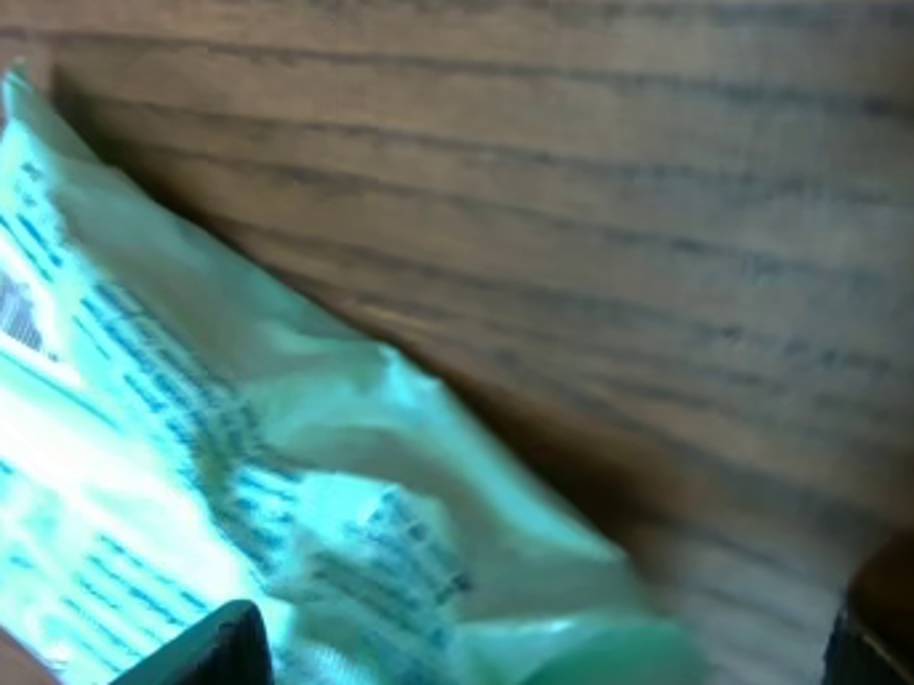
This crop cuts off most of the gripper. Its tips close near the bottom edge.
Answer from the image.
Prompt: What lateral correction lines the TCP up with the green packet at pixel <203, 454>? Use a full sentence.
Response: The horizontal offset in the image from the tool tip to the green packet at pixel <203, 454> is 0.042 m to the left.

Prompt: What is the remaining forward travel for the fingers to reach the green packet at pixel <203, 454>? Use a full sentence.
Response: Measured along the approach axis, the fingertips are short of the green packet at pixel <203, 454> by 0.020 m.

Prompt: Report the green packet at pixel <203, 454>'s offset above or below the gripper's aim line in the gripper's own frame. Use a full sentence.
Response: In the wrist view, the vertical jog that puts the tool tip in line with the green packet at pixel <203, 454> is 0.013 m up.

